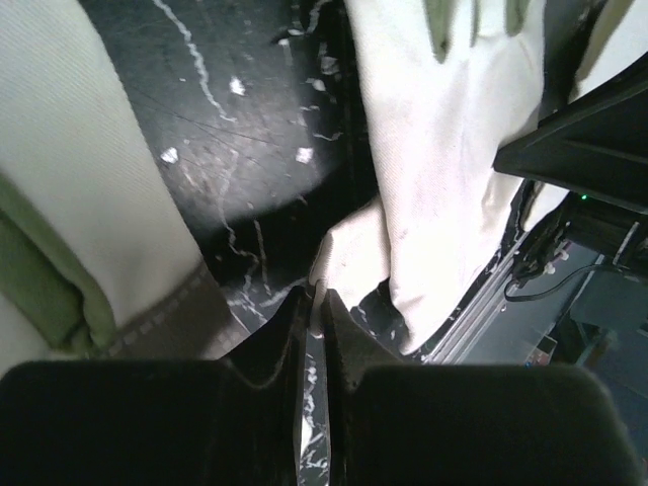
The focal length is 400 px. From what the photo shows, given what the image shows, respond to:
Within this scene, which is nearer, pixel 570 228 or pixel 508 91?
pixel 508 91

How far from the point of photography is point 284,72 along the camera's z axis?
0.390 feet

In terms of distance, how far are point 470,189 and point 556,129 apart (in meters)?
0.052

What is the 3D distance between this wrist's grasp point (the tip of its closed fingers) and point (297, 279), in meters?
0.021

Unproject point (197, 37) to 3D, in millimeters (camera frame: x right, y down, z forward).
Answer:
(-29, -52, 98)

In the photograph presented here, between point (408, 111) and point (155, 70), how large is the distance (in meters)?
0.087

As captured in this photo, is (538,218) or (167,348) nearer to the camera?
(167,348)

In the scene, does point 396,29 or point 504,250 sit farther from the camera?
point 504,250

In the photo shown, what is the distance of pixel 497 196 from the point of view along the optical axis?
24.1cm

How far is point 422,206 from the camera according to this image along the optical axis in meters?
0.176

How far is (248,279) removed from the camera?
148 millimetres

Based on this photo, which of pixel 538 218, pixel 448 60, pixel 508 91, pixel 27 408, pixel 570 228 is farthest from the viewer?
pixel 570 228

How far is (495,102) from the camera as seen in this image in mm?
197

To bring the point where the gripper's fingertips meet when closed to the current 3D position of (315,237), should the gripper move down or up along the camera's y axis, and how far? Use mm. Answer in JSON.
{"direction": "up", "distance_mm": 22}

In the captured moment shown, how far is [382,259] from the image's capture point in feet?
0.588

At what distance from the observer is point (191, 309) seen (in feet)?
0.391

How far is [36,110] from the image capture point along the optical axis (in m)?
0.077

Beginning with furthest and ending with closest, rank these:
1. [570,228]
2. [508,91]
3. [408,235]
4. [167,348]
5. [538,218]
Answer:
[570,228] → [538,218] → [508,91] → [408,235] → [167,348]

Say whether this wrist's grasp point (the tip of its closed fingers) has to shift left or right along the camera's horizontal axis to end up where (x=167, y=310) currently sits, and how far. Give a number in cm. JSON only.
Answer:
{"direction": "left", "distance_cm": 4.1}

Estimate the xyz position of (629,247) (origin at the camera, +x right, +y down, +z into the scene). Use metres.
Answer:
(0.300, 0.001, 0.376)

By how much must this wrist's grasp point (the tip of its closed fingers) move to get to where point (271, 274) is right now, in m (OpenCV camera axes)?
(-0.017, -0.008, 0.007)

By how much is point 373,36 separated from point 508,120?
0.131 m

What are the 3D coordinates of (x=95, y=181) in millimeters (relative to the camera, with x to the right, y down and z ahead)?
(-49, -15, 88)

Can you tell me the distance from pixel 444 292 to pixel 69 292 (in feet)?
0.684

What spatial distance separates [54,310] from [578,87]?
312mm

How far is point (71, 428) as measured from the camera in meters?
0.031

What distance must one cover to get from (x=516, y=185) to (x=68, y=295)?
0.244 meters
